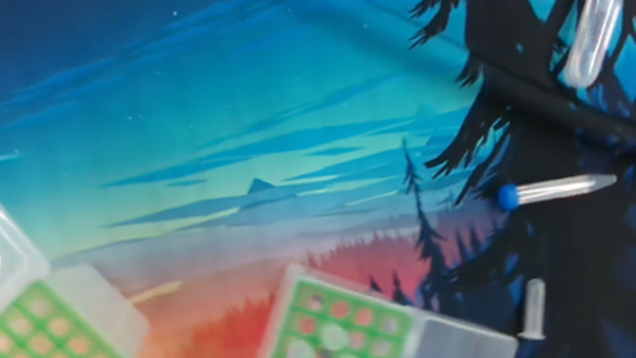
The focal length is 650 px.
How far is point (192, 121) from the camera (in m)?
0.560
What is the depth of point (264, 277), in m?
0.573
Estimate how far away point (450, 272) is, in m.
0.586
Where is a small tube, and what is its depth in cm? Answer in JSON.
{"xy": [584, 71], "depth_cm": 57.7}
